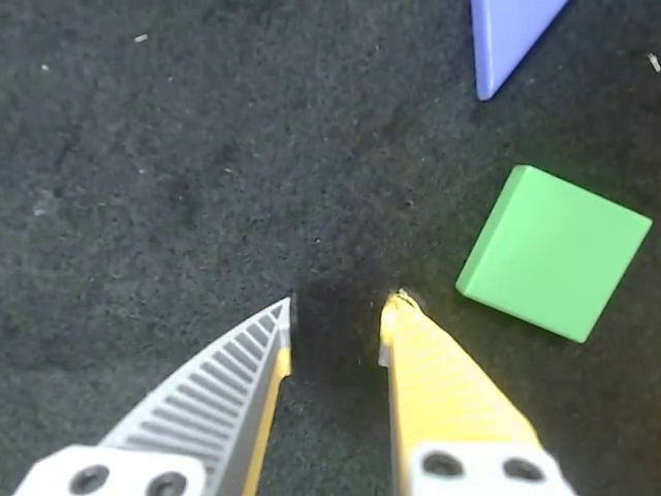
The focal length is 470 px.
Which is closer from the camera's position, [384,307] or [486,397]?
[486,397]

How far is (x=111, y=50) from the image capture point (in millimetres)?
128

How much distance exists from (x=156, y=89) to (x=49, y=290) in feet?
0.228

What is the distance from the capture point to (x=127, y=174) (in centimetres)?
13.5

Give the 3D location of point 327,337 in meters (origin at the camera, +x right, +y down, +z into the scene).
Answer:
(0.003, 0.029, 0.144)

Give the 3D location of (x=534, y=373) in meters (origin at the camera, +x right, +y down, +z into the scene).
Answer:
(0.066, 0.040, 0.144)

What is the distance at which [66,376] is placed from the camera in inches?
5.88

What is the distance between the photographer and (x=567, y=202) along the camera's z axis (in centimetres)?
12.5

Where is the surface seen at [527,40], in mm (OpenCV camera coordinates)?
(53, -52, 121)

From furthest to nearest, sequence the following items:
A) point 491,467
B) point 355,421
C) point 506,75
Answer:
1. point 355,421
2. point 506,75
3. point 491,467

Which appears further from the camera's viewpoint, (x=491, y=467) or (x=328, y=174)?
(x=328, y=174)

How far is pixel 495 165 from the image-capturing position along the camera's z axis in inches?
5.18

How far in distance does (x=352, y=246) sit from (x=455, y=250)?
0.099 feet

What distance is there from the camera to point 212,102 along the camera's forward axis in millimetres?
130

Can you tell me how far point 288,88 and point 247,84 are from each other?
0.037ft

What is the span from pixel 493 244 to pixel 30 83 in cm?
13.5

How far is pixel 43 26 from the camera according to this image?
0.127 meters

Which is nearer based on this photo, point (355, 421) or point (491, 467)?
point (491, 467)

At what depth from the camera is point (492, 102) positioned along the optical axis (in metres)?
0.128

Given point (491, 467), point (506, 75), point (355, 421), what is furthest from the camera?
point (355, 421)

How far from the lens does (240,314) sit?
0.143 meters

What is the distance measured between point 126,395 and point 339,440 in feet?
0.228

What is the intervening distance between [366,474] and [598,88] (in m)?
0.134
